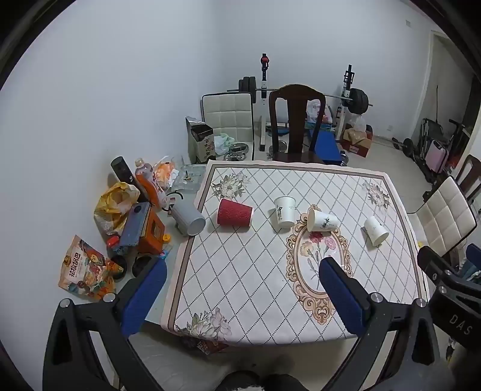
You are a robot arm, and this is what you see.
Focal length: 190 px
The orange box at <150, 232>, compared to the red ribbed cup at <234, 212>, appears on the left side in the image.
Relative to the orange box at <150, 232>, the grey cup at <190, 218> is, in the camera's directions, 120 mm to the right, 41 mm up and 39 mm forward.
